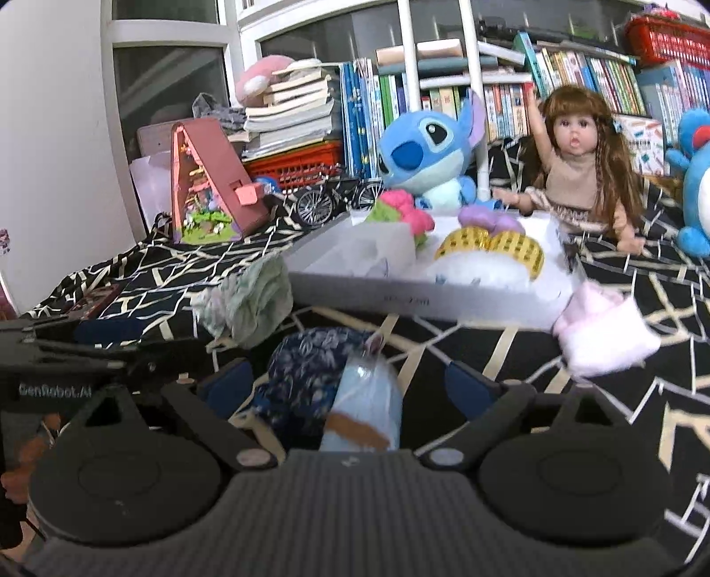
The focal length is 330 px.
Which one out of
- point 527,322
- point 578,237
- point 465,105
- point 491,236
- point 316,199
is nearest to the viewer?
point 527,322

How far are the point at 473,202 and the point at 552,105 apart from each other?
187 mm

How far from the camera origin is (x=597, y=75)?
15.00 inches

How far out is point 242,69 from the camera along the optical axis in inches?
31.33

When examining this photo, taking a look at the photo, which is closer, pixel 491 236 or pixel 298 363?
pixel 298 363

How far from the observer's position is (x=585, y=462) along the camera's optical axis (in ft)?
0.147

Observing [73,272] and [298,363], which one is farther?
[73,272]

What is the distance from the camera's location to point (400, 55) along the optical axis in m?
0.493

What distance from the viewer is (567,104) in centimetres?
32.1

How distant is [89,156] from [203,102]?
352mm

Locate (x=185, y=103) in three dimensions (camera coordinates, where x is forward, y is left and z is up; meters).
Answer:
(0.682, 0.424, 0.461)

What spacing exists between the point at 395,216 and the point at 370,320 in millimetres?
145

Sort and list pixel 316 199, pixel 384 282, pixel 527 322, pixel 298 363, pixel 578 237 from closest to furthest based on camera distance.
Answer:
pixel 298 363 < pixel 527 322 < pixel 384 282 < pixel 578 237 < pixel 316 199

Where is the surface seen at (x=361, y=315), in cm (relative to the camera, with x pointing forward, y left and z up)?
(28.4, -0.9, -2.8)

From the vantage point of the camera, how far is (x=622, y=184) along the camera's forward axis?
1.026 feet

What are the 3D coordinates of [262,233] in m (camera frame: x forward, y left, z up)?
(0.597, 0.165, 0.092)

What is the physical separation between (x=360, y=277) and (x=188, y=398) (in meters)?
0.205

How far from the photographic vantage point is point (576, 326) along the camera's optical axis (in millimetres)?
172

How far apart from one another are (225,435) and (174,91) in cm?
88.2

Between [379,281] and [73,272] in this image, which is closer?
[379,281]

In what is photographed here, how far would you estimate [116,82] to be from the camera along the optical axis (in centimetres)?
48.8

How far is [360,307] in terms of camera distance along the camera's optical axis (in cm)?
28.7

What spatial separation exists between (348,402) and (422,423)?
4.8 cm
